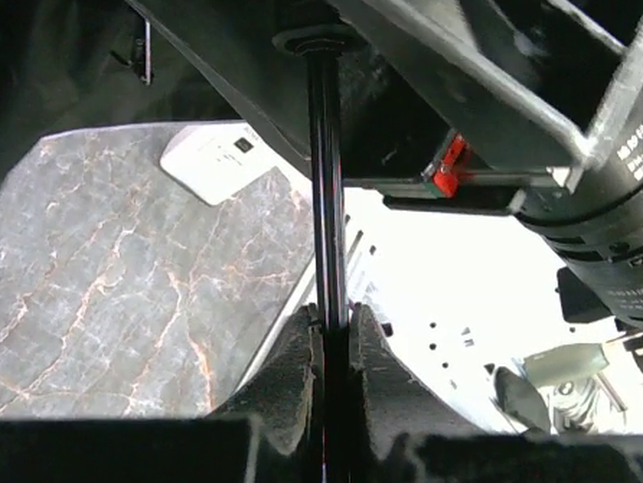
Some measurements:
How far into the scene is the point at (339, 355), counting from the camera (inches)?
4.3 inches

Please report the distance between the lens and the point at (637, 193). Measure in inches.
6.2 inches

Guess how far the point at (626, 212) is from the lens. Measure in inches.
6.3 inches

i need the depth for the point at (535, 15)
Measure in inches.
3.9 inches

